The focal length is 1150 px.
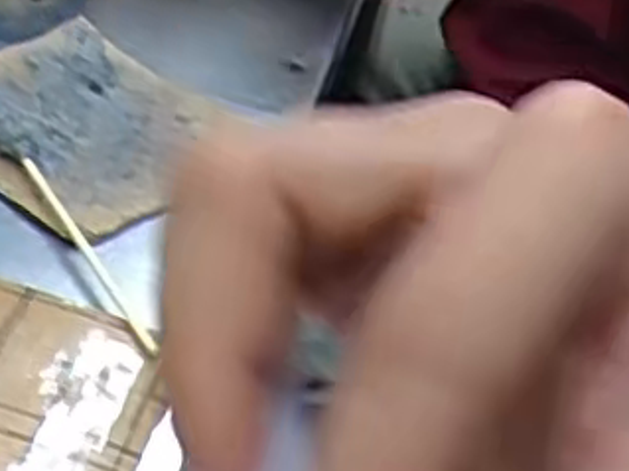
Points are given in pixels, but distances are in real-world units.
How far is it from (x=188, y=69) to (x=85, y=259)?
0.841 feet

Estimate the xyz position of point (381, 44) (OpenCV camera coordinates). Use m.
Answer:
(0.058, -0.174, 1.079)

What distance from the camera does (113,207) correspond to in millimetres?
522

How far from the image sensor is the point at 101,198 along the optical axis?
1.718 ft

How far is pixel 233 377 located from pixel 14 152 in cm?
40.6

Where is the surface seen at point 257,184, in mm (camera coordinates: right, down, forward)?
(-8, -6, 147)

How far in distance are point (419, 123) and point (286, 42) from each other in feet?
1.828

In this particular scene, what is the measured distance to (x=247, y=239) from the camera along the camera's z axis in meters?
0.147

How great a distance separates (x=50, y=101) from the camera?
1.903ft

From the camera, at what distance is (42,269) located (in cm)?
48.7

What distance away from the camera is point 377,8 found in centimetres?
111.3

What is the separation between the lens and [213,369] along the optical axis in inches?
5.80

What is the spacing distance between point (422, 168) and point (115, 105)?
17.56 inches

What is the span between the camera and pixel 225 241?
5.76 inches

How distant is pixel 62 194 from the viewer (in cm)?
51.8

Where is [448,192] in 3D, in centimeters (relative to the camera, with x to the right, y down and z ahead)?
(1.8, -0.6, 16.6)
